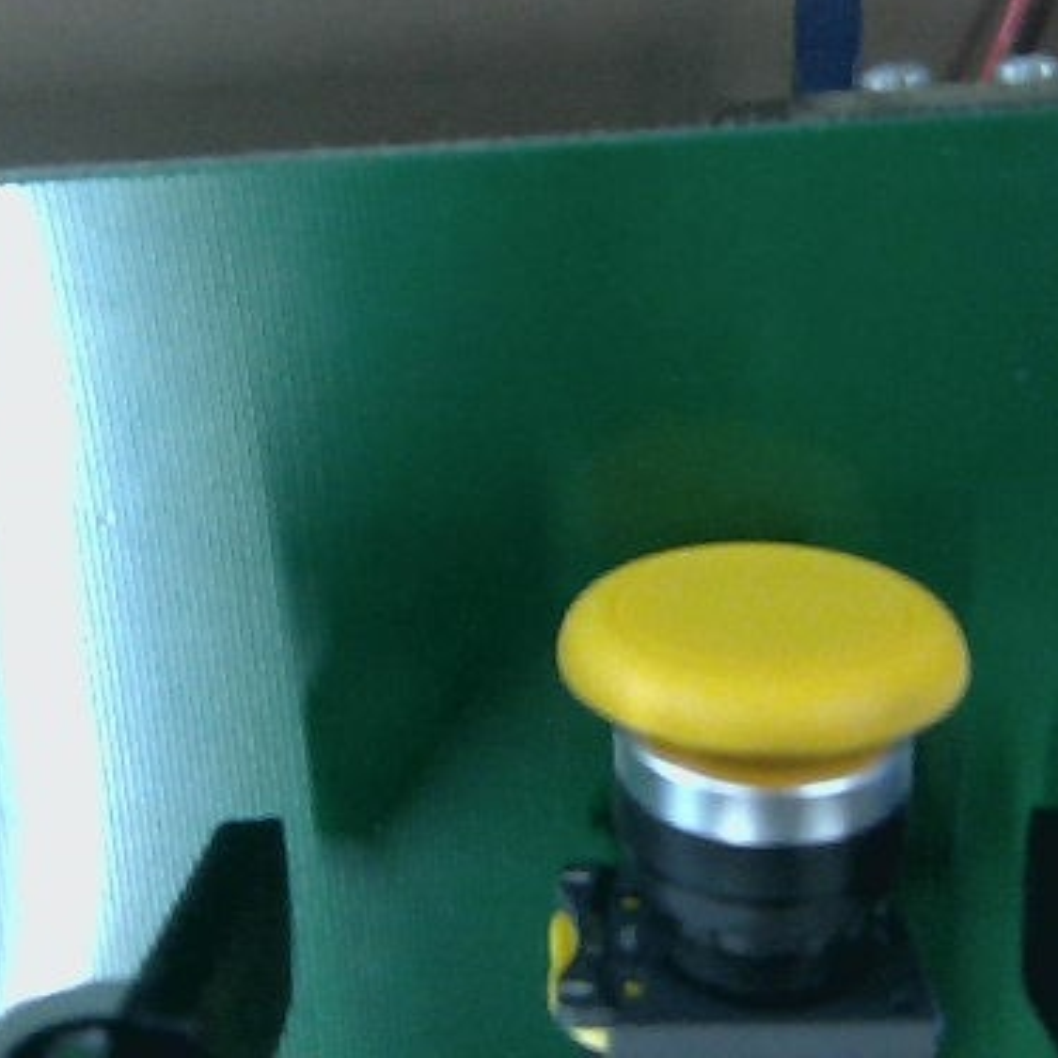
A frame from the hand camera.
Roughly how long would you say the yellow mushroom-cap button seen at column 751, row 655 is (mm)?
My estimate is 40 mm.
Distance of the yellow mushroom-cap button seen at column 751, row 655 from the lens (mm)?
Its depth is about 127 mm.
